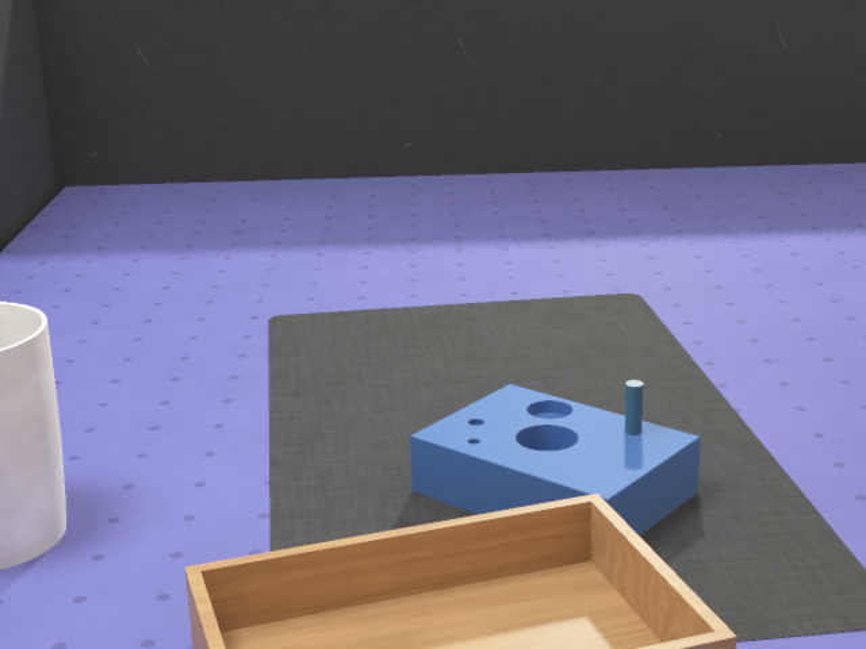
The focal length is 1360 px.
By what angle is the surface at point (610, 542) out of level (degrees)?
90 degrees
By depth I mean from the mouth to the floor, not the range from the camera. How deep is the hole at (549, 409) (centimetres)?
0.9 cm
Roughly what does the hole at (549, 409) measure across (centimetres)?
2.9 cm
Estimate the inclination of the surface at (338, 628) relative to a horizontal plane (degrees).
0 degrees
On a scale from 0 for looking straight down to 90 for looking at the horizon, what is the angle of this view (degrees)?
70 degrees
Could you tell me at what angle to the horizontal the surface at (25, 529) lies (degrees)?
86 degrees
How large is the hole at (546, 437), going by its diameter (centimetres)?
3.8 cm
